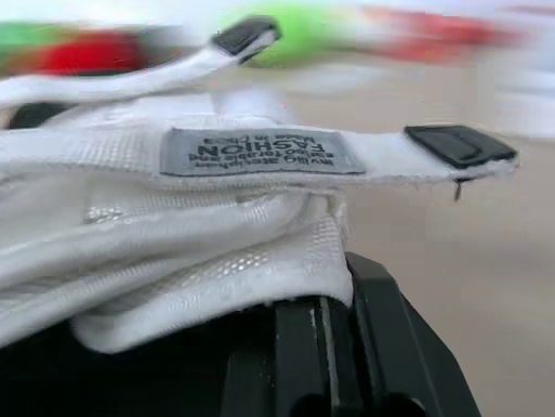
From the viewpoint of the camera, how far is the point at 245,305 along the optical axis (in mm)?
66

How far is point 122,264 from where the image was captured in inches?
2.70

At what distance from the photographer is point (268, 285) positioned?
0.066 m

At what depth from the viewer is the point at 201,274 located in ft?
0.226

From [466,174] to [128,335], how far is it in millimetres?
68

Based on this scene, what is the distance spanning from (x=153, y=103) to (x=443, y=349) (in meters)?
0.097

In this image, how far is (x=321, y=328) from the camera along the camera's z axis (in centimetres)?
6.3

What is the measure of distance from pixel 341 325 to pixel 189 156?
0.037 m

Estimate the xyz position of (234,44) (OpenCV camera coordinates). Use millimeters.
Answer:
(-13, -49, 131)

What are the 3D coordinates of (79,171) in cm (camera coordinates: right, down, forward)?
(-3.3, -0.6, 7.1)

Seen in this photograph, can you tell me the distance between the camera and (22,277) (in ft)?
0.220

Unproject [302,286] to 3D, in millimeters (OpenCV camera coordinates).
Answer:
(4, 12, 66)

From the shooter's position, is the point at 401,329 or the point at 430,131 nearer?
the point at 401,329

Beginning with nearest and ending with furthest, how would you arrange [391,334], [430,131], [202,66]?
[391,334]
[430,131]
[202,66]

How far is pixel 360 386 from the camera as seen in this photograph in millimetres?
59

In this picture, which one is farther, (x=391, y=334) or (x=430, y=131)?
(x=430, y=131)

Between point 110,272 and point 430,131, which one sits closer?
point 110,272

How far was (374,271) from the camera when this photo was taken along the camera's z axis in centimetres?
7.4

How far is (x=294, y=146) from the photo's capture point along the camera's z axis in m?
0.080

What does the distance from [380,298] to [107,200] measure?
47 millimetres

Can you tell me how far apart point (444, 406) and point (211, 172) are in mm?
49

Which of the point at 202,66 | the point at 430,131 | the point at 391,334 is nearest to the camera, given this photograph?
the point at 391,334
